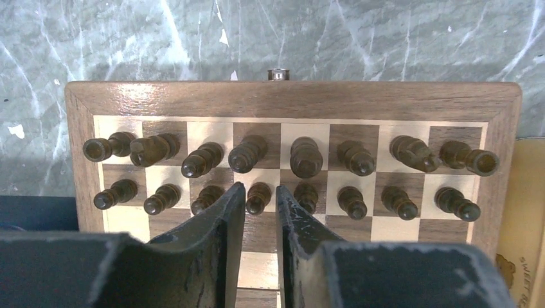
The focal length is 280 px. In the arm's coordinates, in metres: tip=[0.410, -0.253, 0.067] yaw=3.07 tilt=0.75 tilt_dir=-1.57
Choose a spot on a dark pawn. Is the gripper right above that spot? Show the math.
Dark pawn: at (451, 202)
Where the gripper would land: (266, 175)
Gap right in the image ≈ 0.112 m
Gap up in the image ≈ -0.011 m
Image right, in the arm's axes = (cos(yaw), sin(yaw)) = (cos(3.07), sin(3.07)) = (-0.997, 0.072)
Image up, in the arm's axes = (-sin(yaw), cos(yaw)) = (-0.072, -0.997)
Move = gap right * image right + gap up * image up = 0.112 * (-0.997, 0.072) + (-0.011) * (-0.072, -0.997) = (-0.111, 0.019) m
Target = tip + move = (0.410, -0.253) + (-0.111, 0.019) = (0.299, -0.234) m
Distance to move = sqrt((-0.111)^2 + 0.019^2) = 0.113 m
Lined up (within 0.02 m)? 0.113 >= 0.02, so no
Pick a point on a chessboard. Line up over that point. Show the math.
Chessboard: at (333, 112)
Where the gripper would land: (266, 175)
Gap right in the image ≈ 0.042 m
Gap up in the image ≈ 0.041 m
Image right, in the arm's axes = (cos(yaw), sin(yaw)) = (cos(3.07), sin(3.07)) = (-0.997, 0.072)
Image up, in the arm's axes = (-sin(yaw), cos(yaw)) = (-0.072, -0.997)
Move = gap right * image right + gap up * image up = 0.042 * (-0.997, 0.072) + 0.041 * (-0.072, -0.997) = (-0.045, -0.038) m
Target = tip + move = (0.410, -0.253) + (-0.045, -0.038) = (0.365, -0.291) m
Distance to move = sqrt((-0.045)^2 + (-0.038)^2) = 0.059 m
Lined up to begin with (within 0.02 m)? 0.059 >= 0.02, so no
